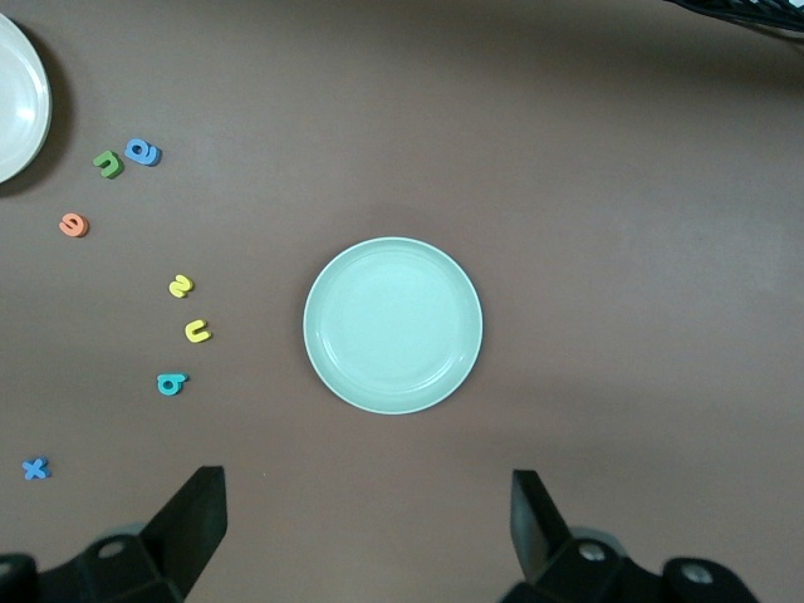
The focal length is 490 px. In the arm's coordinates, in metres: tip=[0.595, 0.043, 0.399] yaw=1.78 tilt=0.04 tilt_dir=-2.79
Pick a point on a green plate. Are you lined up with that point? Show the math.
Green plate: pixel (392, 310)
Going straight down, the gripper lands at: (394, 329)
Gap right in the picture ≈ -0.003 m
Gap up in the picture ≈ 0.021 m
Picture right, in the arm's axes = (cos(yaw), sin(yaw)) = (cos(1.78), sin(1.78)) = (-0.208, 0.978)
Picture up, in the arm's axes = (-sin(yaw), cos(yaw)) = (-0.978, -0.208)
Move = gap right · picture right + gap up · picture up = -0.003 · (-0.208, 0.978) + 0.021 · (-0.978, -0.208) = (-0.020, -0.007) m
Target = tip + move = (0.595, 0.043) + (-0.020, -0.007) = (0.575, 0.036) m
Distance to move = √((-0.020)² + (-0.007)²) = 0.021 m
Lined up (within 0.02 m)? 0.021 ≥ 0.02, so no
